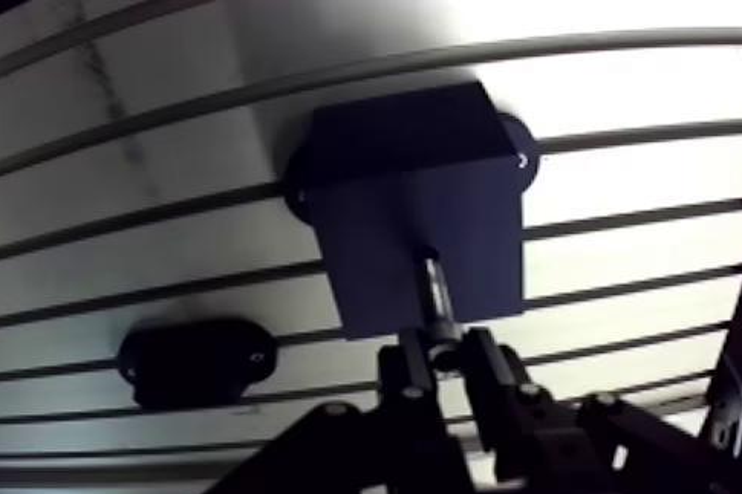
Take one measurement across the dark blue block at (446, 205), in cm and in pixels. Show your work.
True size ≈ 7.5 cm
Endpoints: (311, 227), (521, 194)
Size in the image = √((521 - 311)² + (227 - 194)²) = 213 px
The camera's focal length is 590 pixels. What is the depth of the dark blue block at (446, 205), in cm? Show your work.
Depth = focal length · true size / size in the image = 590 · 7.5 / 213 = 20.8 cm
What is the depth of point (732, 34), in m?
0.22
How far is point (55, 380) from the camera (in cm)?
37.6
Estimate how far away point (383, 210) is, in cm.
20.1
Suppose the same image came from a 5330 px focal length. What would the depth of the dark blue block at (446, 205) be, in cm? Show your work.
Depth = focal length · true size / size in the image = 5330 · 7.5 / 213 = 187.7 cm
